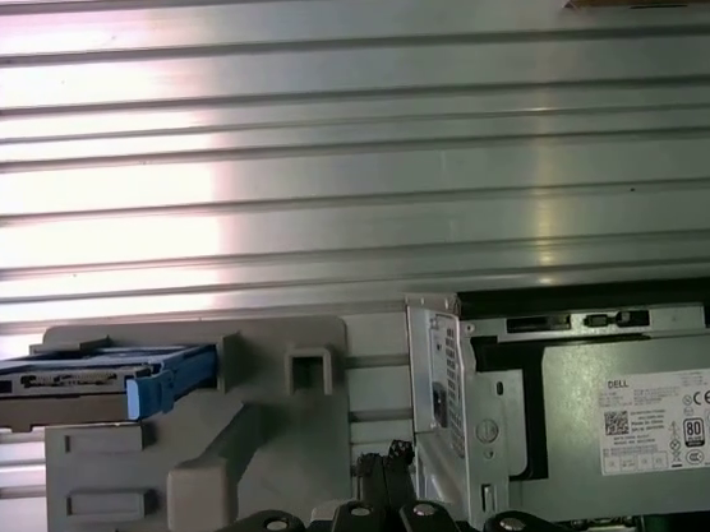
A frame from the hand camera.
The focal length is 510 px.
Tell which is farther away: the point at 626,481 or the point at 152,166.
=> point at 152,166
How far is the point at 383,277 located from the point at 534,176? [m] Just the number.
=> 0.136
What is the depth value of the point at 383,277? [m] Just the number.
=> 0.373
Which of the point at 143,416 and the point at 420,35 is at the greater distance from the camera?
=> point at 420,35
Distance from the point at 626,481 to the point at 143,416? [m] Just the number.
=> 0.206
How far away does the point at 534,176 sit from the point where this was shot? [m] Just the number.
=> 0.380
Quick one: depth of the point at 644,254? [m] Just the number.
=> 0.379
